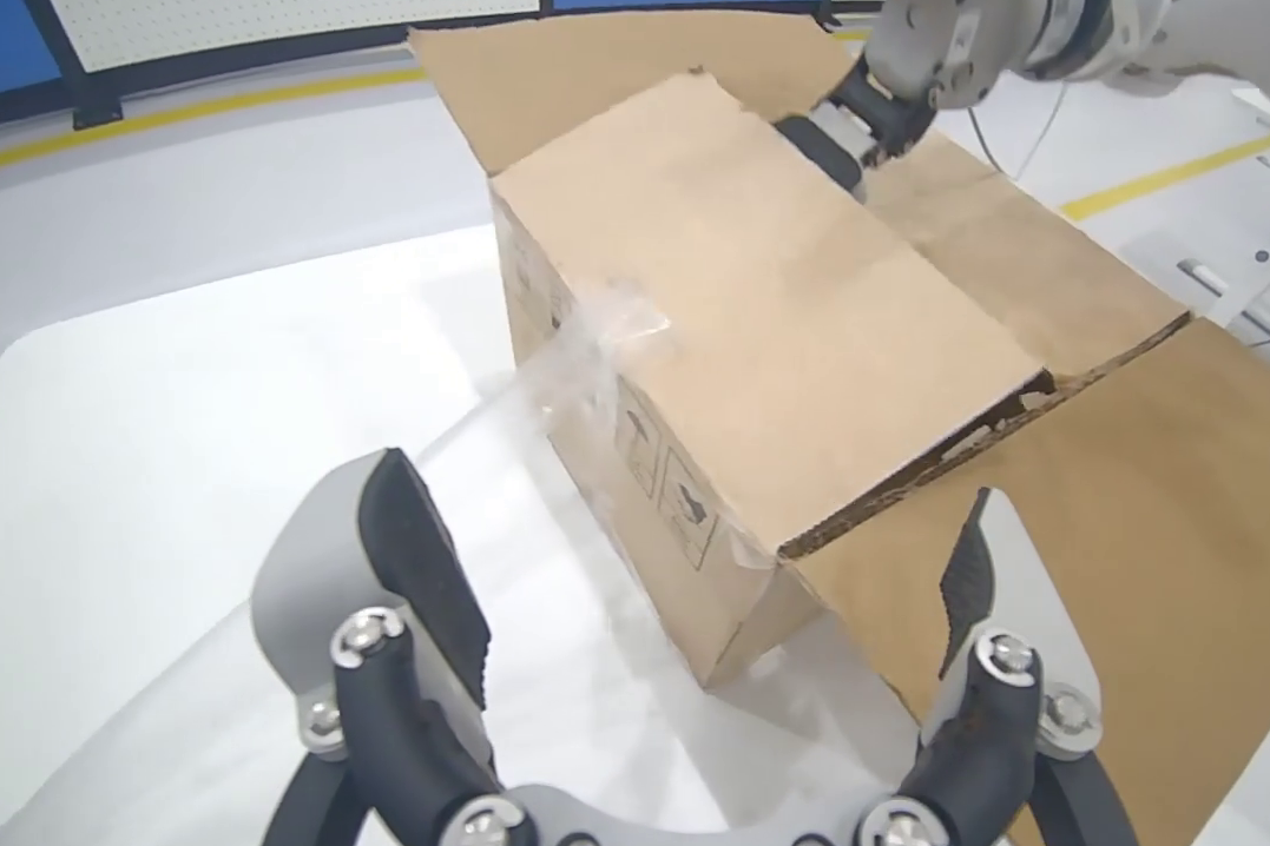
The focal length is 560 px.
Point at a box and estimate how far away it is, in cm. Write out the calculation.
Location: (854, 368)
Edges: (469, 141), (1269, 725)
Span in pixels = sqrt((1269 - 469)^2 + (725 - 141)^2) = 990 px
Real span ≈ 40.7 cm
Depth = focal length * real span / span in pixels = 560 * 40.7 / 990 = 23.0 cm
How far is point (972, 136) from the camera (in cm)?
237.6
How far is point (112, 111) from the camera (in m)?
1.551
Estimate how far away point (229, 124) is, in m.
1.596
